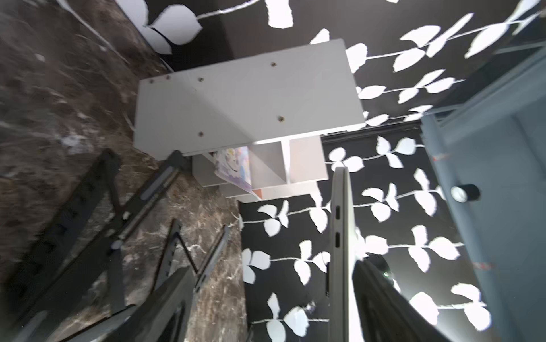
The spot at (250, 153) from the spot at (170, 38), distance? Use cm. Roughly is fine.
34 centimetres

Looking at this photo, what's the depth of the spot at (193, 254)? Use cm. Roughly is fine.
It's 44 centimetres away.

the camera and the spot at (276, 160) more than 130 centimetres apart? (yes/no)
No

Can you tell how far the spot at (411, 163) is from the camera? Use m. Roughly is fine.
About 0.92 metres from the camera.

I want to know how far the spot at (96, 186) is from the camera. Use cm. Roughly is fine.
I'd say 24 centimetres.

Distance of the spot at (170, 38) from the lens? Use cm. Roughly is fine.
Close to 42 centimetres.

